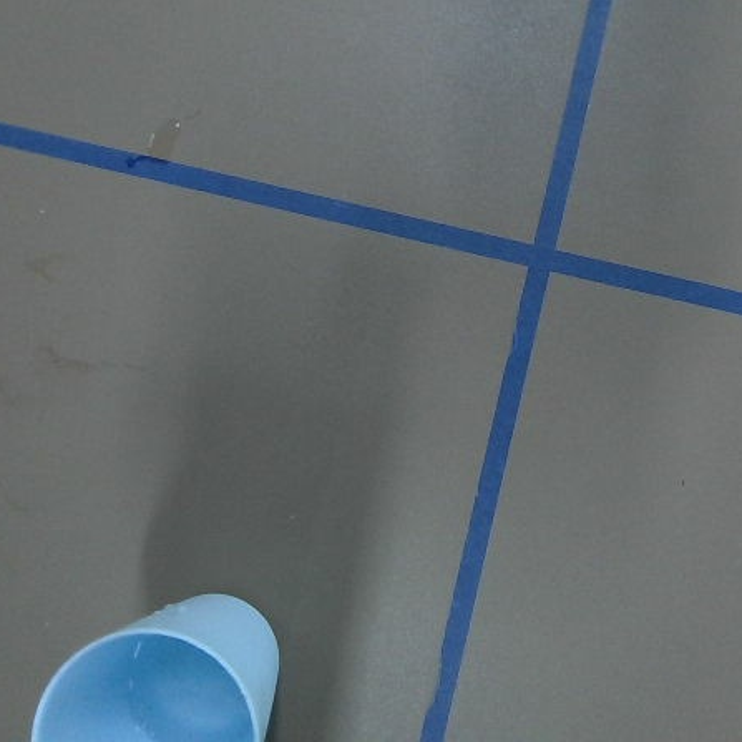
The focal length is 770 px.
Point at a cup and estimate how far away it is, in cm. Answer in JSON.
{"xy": [188, 674], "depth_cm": 33.8}
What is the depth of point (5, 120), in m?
0.36
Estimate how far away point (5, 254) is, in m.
0.35
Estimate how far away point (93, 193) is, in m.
0.36
